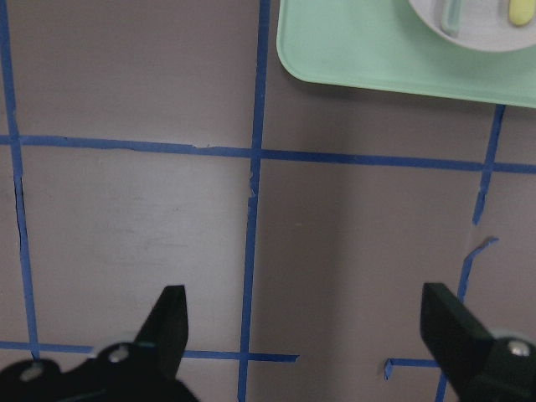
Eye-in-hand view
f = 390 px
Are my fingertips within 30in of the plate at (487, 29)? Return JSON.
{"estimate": true}
